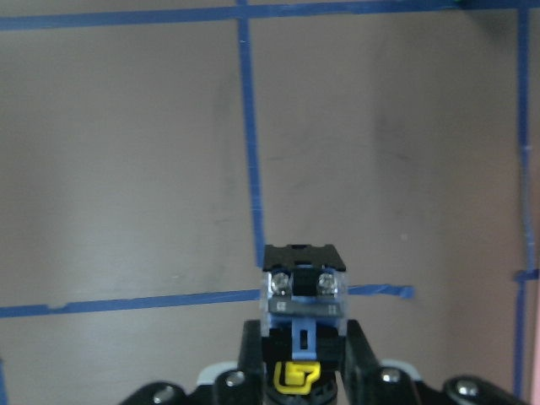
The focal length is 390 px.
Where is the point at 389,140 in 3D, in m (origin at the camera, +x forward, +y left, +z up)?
(0.336, -0.101, 0.054)

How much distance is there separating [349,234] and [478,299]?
137mm

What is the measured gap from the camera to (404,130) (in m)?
0.34

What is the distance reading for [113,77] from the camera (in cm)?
31.8

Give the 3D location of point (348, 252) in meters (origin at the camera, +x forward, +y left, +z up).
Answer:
(0.348, -0.068, -0.043)

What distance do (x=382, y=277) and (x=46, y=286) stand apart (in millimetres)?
295

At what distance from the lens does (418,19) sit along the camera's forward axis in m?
0.32

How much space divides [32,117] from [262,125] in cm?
18.8

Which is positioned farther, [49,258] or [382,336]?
[382,336]

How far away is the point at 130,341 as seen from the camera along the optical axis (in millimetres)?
350

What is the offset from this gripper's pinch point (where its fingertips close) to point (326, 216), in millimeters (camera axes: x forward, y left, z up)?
(182, -36, 47)

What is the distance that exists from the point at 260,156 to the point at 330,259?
194 millimetres

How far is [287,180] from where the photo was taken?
1.104 ft

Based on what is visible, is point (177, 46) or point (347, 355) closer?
point (347, 355)

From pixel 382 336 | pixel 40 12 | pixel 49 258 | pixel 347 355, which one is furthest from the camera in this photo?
pixel 382 336

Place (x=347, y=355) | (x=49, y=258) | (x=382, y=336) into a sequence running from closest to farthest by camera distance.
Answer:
(x=347, y=355)
(x=49, y=258)
(x=382, y=336)

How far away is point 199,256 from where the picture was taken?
1.122 feet

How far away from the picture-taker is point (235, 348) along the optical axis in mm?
356

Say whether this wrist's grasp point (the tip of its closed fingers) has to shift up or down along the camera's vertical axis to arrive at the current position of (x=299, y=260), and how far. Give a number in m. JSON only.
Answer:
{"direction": "up", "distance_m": 0.036}

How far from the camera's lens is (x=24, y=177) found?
0.33 meters

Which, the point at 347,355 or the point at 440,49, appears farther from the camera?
the point at 440,49

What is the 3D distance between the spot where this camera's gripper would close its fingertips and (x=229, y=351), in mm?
215

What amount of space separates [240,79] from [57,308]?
0.25 meters

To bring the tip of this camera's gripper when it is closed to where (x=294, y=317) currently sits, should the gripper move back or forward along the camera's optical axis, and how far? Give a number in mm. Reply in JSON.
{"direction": "back", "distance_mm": 22}

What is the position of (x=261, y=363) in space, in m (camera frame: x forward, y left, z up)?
(0.124, 0.003, -0.051)

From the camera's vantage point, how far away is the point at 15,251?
0.33 meters

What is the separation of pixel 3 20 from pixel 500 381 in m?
0.54
